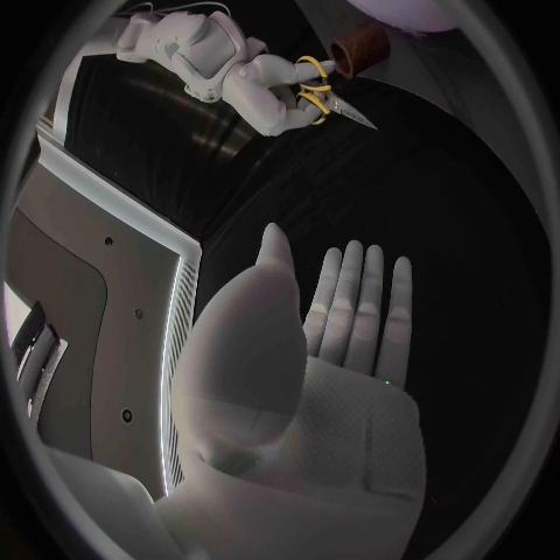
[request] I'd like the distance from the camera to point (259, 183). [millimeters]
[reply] Approximately 1046 millimeters.
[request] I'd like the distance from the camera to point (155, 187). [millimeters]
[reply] Approximately 1075 millimeters.
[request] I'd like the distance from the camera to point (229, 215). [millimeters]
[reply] Approximately 1302 millimeters.
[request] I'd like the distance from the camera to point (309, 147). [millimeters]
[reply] Approximately 762 millimeters.
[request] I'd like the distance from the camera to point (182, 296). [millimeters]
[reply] Approximately 1329 millimeters.
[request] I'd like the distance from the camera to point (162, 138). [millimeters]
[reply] Approximately 789 millimeters.
